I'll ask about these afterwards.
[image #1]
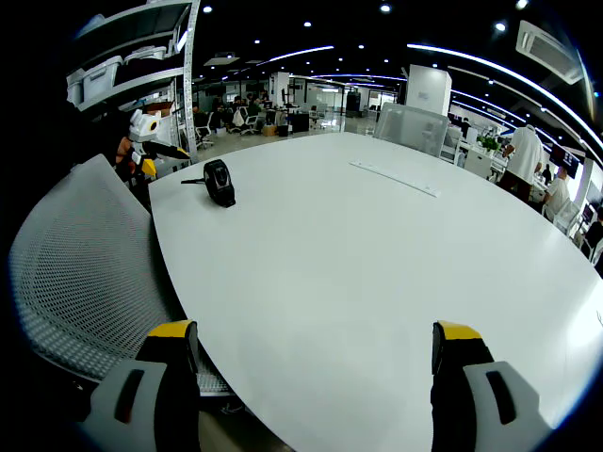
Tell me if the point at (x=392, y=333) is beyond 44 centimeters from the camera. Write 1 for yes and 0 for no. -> 0
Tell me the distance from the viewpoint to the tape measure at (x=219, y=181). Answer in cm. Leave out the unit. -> 37.0
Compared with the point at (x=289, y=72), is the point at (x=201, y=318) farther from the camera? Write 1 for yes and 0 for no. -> 0
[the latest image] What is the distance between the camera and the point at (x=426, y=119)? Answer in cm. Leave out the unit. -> 88.4
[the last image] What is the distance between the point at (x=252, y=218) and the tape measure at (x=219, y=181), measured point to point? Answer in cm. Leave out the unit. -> 11.1
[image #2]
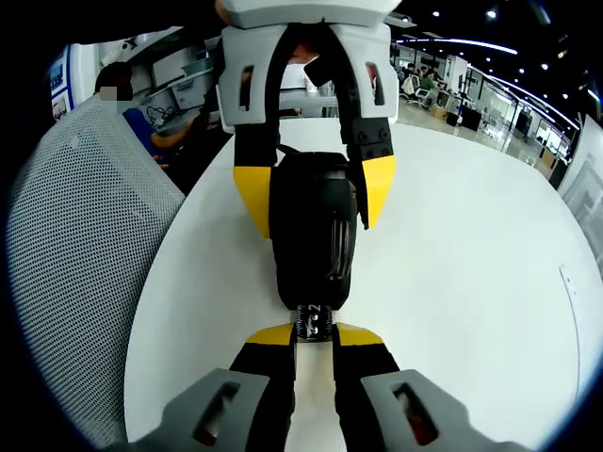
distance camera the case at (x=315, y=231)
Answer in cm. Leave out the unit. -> 10.1
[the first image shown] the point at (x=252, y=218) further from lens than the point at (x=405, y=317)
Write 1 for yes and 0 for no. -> 1
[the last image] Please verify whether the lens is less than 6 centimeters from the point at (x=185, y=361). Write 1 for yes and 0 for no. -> 0
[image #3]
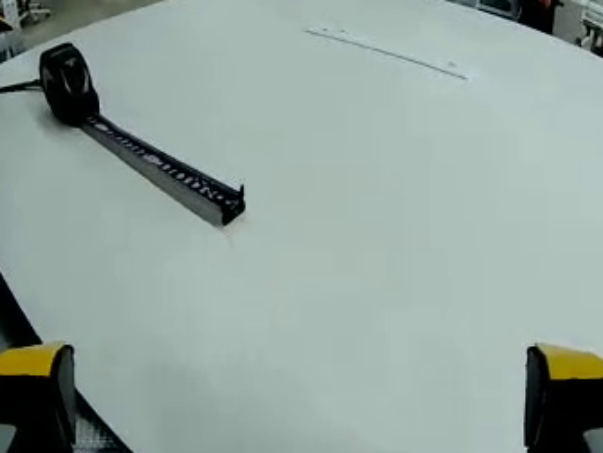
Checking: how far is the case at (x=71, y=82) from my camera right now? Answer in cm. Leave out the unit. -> 34.5
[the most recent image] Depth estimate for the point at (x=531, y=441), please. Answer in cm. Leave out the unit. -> 7.9
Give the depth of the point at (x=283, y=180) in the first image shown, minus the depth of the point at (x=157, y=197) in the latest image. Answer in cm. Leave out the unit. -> 19.8
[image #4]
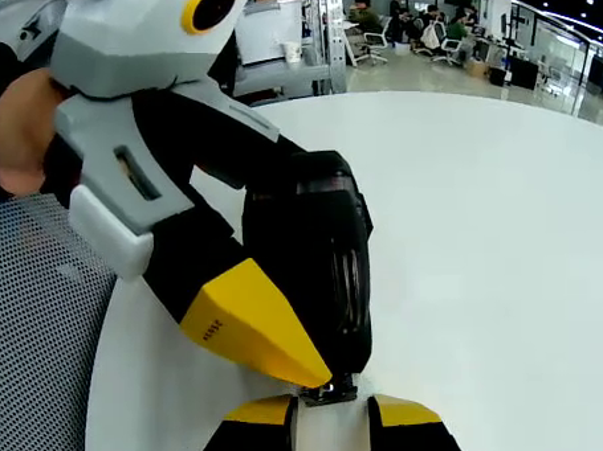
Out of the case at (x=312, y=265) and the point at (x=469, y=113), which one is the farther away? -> point at (x=469, y=113)
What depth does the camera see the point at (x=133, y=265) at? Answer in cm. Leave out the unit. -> 6.4
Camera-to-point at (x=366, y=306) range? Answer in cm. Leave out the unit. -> 9.7
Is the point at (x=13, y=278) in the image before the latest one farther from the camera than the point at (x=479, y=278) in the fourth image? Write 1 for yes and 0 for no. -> 1
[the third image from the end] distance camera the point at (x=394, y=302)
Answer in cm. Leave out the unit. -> 13.4
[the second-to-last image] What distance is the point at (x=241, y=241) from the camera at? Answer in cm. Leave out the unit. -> 27.6
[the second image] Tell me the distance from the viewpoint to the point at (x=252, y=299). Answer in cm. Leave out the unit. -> 13.9
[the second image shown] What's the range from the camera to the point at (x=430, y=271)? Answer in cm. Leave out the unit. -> 14.9
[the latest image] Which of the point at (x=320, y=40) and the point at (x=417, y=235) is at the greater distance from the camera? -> point at (x=320, y=40)
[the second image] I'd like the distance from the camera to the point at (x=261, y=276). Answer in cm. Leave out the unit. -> 15.2
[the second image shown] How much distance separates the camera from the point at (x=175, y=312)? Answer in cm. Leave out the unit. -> 12.8
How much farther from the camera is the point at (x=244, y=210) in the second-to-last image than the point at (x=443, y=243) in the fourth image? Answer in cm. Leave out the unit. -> 12.4
